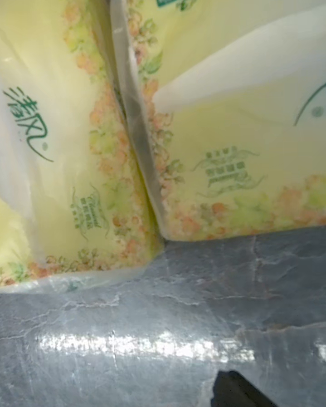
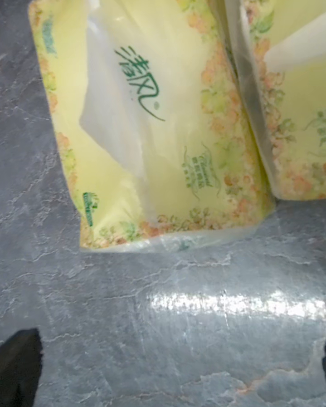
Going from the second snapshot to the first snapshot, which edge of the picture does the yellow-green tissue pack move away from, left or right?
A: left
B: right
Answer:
B: right
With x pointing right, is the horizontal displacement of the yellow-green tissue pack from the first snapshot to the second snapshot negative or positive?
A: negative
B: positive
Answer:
B: positive
